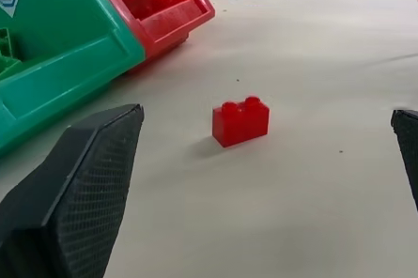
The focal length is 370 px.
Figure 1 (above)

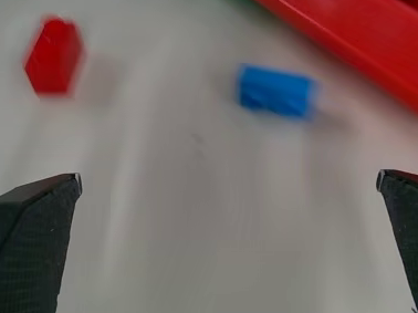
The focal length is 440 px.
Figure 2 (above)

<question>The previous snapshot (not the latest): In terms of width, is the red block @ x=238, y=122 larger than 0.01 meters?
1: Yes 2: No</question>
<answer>1: Yes</answer>
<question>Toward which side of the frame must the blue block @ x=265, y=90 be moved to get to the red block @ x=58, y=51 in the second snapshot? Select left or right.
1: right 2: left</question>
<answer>2: left</answer>
